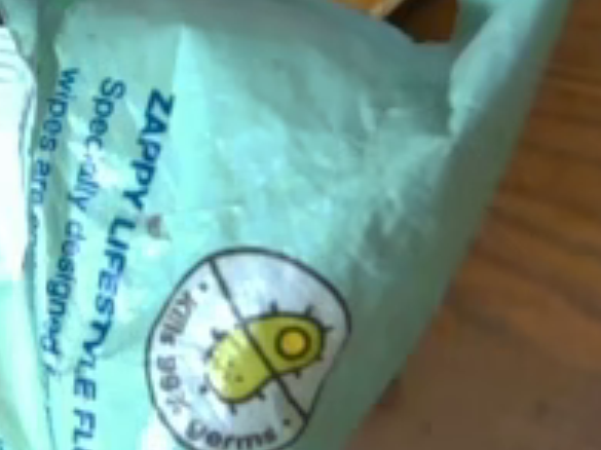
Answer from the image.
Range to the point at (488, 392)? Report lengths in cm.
About 33.6 cm
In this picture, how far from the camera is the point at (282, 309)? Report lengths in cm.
About 7.3 cm
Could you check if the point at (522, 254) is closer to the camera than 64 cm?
Yep
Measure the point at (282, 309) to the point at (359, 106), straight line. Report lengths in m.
About 0.016 m
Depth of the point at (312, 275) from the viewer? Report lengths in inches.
About 2.9 in
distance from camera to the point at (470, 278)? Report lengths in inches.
About 13.8 in
